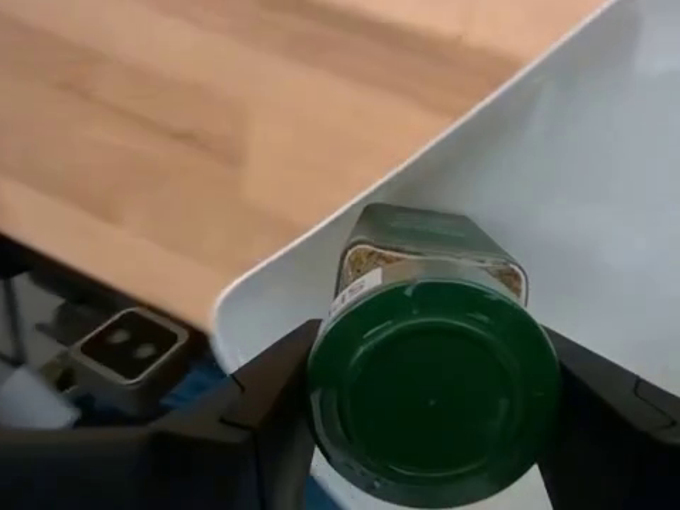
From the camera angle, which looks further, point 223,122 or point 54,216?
point 54,216

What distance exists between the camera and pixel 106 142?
0.810 feet

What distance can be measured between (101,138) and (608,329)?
25.8 centimetres

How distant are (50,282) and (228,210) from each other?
0.172 m

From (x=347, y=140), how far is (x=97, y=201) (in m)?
0.162

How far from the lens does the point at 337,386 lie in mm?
78

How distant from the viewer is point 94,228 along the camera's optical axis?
11.03 inches

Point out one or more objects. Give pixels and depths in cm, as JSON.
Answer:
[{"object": "white rectangular plastic tray", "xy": [658, 242], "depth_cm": 15.4}]

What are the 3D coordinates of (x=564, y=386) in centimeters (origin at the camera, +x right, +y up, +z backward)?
(3.9, -2.3, -7.6)

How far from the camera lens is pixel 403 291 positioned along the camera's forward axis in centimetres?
7.5

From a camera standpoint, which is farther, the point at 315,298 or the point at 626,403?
the point at 315,298

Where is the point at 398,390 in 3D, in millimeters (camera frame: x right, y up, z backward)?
(10, -23, -77)

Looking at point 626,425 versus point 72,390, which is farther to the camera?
point 72,390

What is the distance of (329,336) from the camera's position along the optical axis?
3.03 inches

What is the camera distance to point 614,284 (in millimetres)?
166

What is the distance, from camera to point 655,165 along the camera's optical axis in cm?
14.5

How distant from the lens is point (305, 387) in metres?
0.079

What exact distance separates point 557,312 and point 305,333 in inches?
5.02
